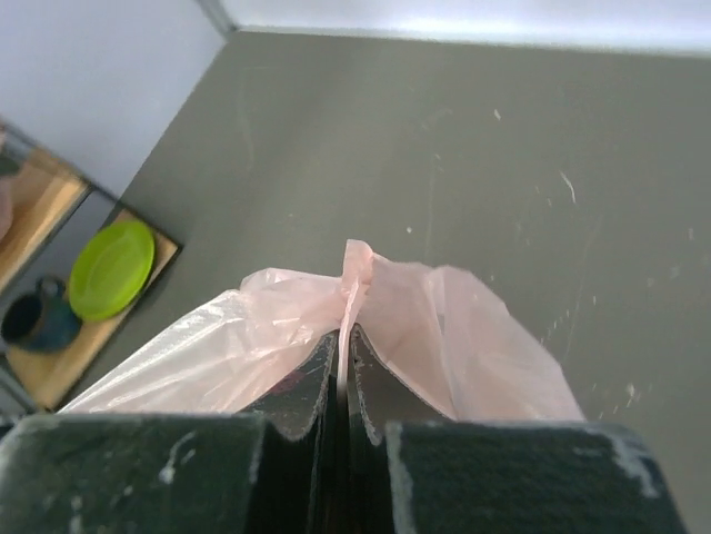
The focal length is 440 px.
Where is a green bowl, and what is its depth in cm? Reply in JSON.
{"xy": [112, 267], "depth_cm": 63.2}
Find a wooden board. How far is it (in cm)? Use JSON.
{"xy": [48, 377], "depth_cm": 60.5}
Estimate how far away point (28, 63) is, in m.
0.63
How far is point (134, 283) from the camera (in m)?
0.60
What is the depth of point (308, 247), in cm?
55.8
